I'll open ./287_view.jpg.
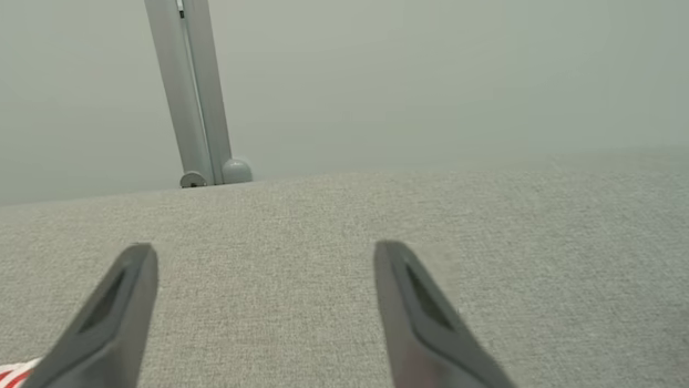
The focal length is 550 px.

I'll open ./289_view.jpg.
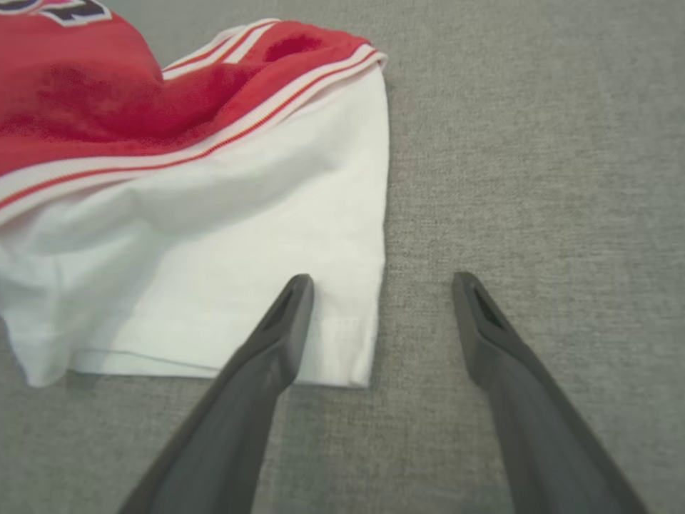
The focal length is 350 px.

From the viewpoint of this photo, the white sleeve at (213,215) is 126 millimeters away.
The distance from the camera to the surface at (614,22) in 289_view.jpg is 136 millimeters.
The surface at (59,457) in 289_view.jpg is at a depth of 115 millimeters.
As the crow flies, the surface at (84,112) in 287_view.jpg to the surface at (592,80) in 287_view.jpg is 627 millimeters.
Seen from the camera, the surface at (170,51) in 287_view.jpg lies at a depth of 644 millimeters.
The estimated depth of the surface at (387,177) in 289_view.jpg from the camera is 120 millimeters.
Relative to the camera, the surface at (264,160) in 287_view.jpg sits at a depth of 738 millimeters.
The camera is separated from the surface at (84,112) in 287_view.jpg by 661 millimeters.
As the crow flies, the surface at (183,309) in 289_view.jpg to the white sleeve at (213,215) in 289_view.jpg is 33 millimeters.
